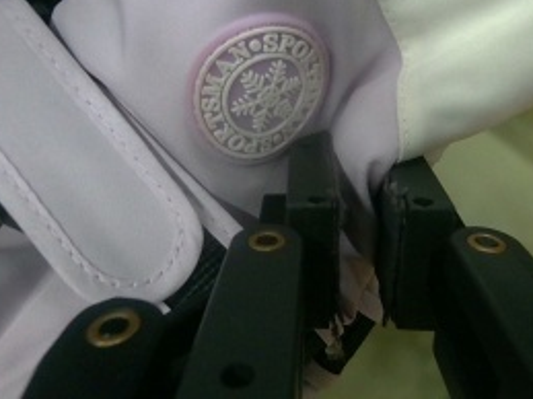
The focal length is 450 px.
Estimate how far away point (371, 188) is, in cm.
9.3
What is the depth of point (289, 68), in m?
0.084
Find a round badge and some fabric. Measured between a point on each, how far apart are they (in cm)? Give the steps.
Round badge: pixel (262, 73), depth ≈ 8.2 cm
Fabric: pixel (381, 23), depth ≈ 8.5 cm
Gap across the image ≈ 2.5 cm
Depth gap = 8.5 − 8.2 = 0.3 cm
Straight-line distance = √(gap across the image² + depth gap²) = √(2.5² + 0.3²) = 2.5 cm
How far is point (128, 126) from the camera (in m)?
0.082
